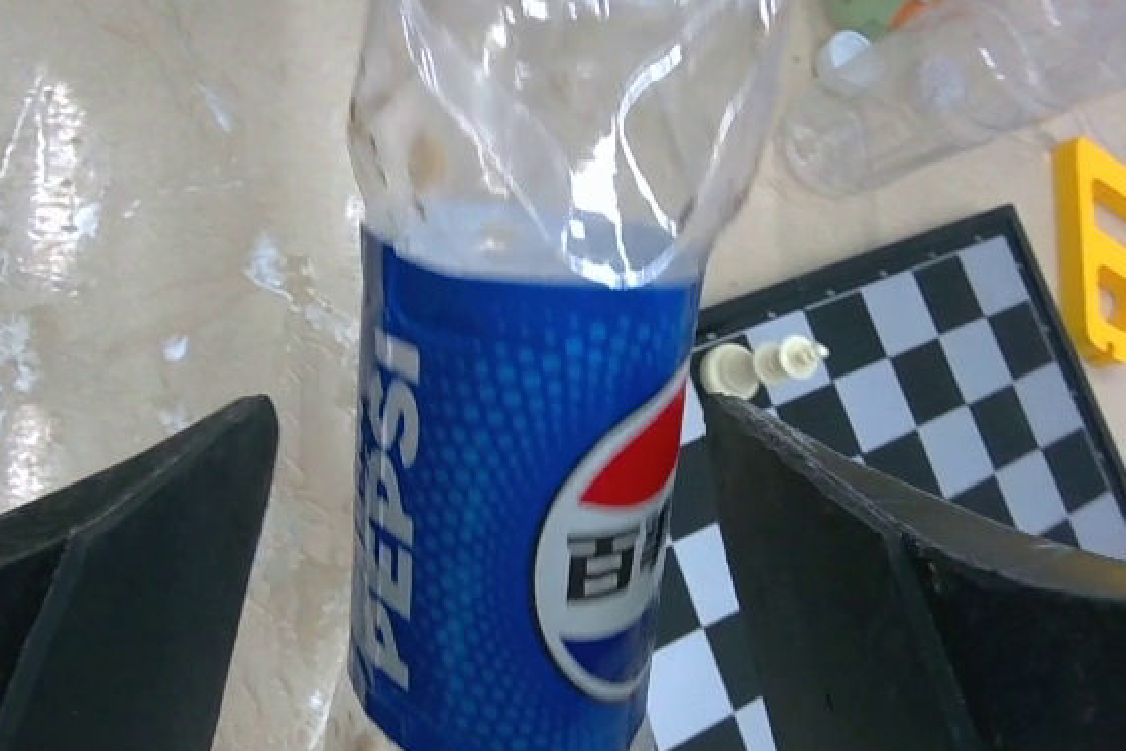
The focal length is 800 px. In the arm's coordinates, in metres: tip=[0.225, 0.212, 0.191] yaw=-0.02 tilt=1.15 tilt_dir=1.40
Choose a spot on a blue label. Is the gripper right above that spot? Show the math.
Blue label: pixel (523, 402)
Going straight down, the gripper lands at: (488, 414)
Gap right in the image ≈ -0.014 m (as if seen from straight overhead; perspective puts the point's pixel right of the landing spot)
Gap up in the image ≈ -0.006 m
Image right, in the arm's axes = (cos(yaw), sin(yaw)) = (cos(-0.02), sin(-0.02)) = (1.000, -0.020)
Image up, in the arm's axes = (-sin(yaw), cos(yaw)) = (0.020, 1.000)
Move = gap right × image right + gap up × image up = -0.014 × (1.000, -0.020) + (-0.006) × (0.020, 1.000) = (-0.014, -0.006) m
Goal = tip + move = (0.225, 0.212) + (-0.014, -0.006) = (0.211, 0.206) m
Length of the move = √((-0.014)² + (-0.006)²) = 0.015 m
Lined up (within 0.02 m)? 0.015 < 0.02, so yes
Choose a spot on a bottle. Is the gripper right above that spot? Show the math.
Bottle: pixel (993, 63)
Going straight down, the gripper lands at: (488, 414)
Gap right in the image ≈ 0.219 m
Gap up in the image ≈ 0.148 m
Image right, in the arm's axes = (cos(yaw), sin(yaw)) = (cos(-0.02), sin(-0.02)) = (1.000, -0.020)
Image up, in the arm's axes = (-sin(yaw), cos(yaw)) = (0.020, 1.000)
Move = gap right × image right + gap up × image up = 0.219 × (1.000, -0.020) + 0.148 × (0.020, 1.000) = (0.222, 0.144) m
Goal = tip + move = (0.225, 0.212) + (0.222, 0.144) = (0.447, 0.356) m
Length of the move = √(0.222² + 0.144²) = 0.265 m
Lined up (within 0.02 m)? 0.265 ≥ 0.02, so no
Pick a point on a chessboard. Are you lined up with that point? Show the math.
Chessboard: pixel (949, 386)
Going straight down, the gripper lands at: (488, 414)
Gap right in the image ≈ 0.287 m
Gap up in the image ≈ 0.044 m
Image right, in the arm's axes = (cos(yaw), sin(yaw)) = (cos(-0.02), sin(-0.02)) = (1.000, -0.020)
Image up, in the arm's axes = (-sin(yaw), cos(yaw)) = (0.020, 1.000)
Move = gap right × image right + gap up × image up = 0.287 × (1.000, -0.020) + 0.044 × (0.020, 1.000) = (0.288, 0.038) m
Goal = tip + move = (0.225, 0.212) + (0.288, 0.038) = (0.513, 0.250) m
Length of the move = √(0.288² + 0.038²) = 0.290 m
Lined up (within 0.02 m)? 0.290 ≥ 0.02, so no
